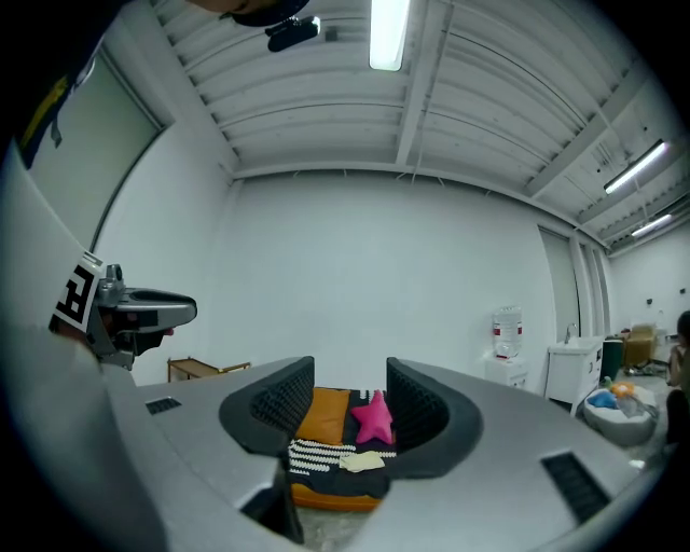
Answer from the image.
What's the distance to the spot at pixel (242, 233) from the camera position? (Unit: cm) Roughly 164.0 cm from the viewpoint.
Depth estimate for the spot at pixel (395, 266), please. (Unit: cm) It's 147.8 cm away.
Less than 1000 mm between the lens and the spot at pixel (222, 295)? nope
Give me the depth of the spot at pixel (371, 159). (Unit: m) Approximately 1.619 m.
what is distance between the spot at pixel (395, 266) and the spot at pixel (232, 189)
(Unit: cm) About 225.6 cm.
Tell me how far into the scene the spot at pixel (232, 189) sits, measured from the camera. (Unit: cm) It's about 175.2 cm away.
